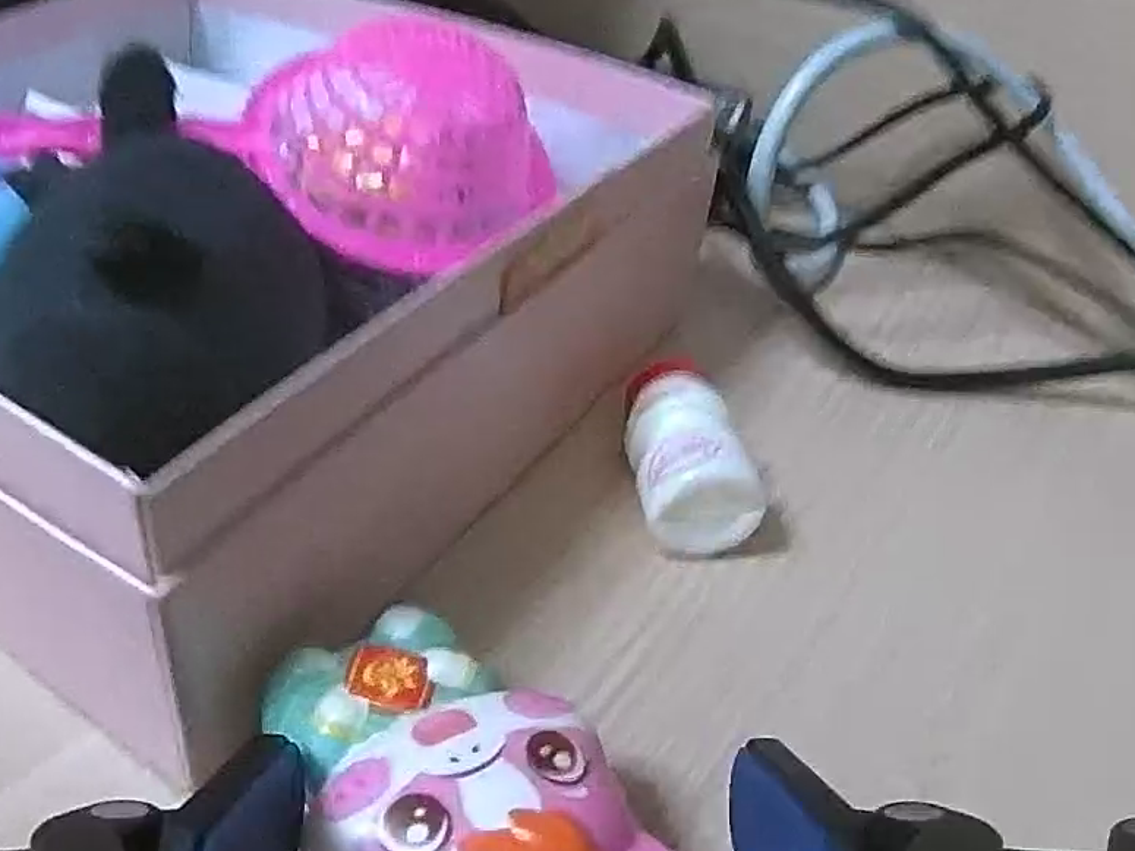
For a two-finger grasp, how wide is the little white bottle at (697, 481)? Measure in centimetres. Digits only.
2.3
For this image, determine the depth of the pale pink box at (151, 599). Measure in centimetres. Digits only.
14.3
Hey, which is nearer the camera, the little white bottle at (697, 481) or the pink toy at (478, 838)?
pink toy
